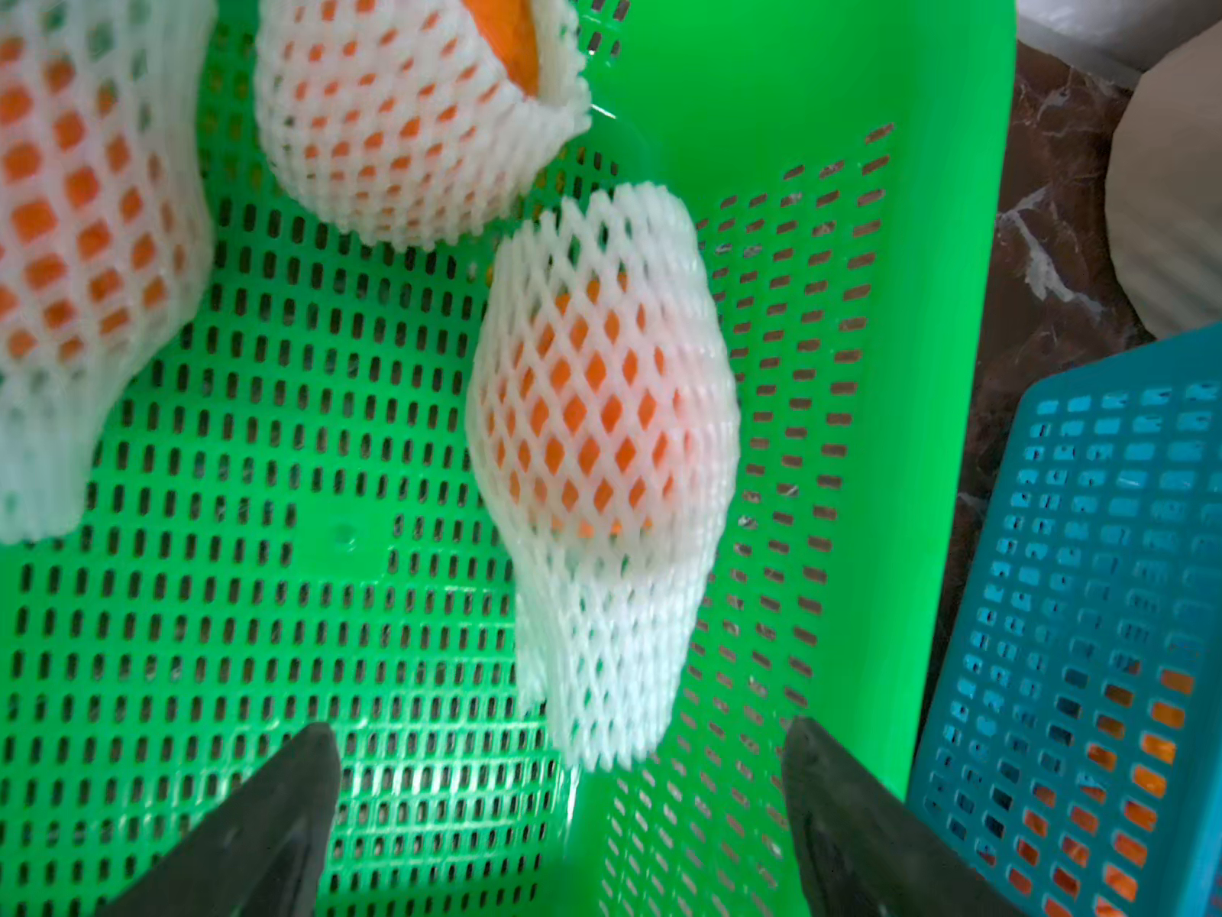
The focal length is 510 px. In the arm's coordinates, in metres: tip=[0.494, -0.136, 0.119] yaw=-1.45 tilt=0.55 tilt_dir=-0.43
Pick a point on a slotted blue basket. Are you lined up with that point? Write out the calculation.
Slotted blue basket: pixel (1123, 638)
Where the gripper would land: (480, 608)
Offset right in the image ≈ 0.213 m
Offset up in the image ≈ -0.010 m
Image right, in the arm's axes = (cos(yaw), sin(yaw)) = (cos(-1.45), sin(-1.45)) = (0.121, -0.993)
Image up, in the arm's axes = (-sin(yaw), cos(yaw)) = (0.993, 0.121)
Move = offset right × image right + offset up × image up = 0.213 × (0.121, -0.993) + (-0.010) × (0.993, 0.121) = (0.016, -0.213) m
New position = tip + move = (0.494, -0.136) + (0.016, -0.213) = (0.510, -0.349) m
Length of the move = √(0.016² + (-0.213)²) = 0.214 m
Lined up (within 0.02 m)? 0.214 ≥ 0.02, so no
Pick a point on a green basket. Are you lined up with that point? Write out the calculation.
Green basket: pixel (64, 689)
Where the gripper would land: (480, 608)
Offset right in the image ≈ -0.119 m
Offset up in the image ≈ -0.012 m
Image right, in the arm's axes = (cos(yaw), sin(yaw)) = (cos(-1.45), sin(-1.45)) = (0.121, -0.993)
Image up, in the arm's axes = (-sin(yaw), cos(yaw)) = (0.993, 0.121)
Move = offset right × image right + offset up × image up = -0.119 × (0.121, -0.993) + (-0.012) × (0.993, 0.121) = (-0.026, 0.117) m
New position = tip + move = (0.494, -0.136) + (-0.026, 0.117) = (0.468, -0.019) m
Length of the move = √((-0.026)² + 0.117²) = 0.120 m
Lined up (within 0.02 m)? 0.120 ≥ 0.02, so no
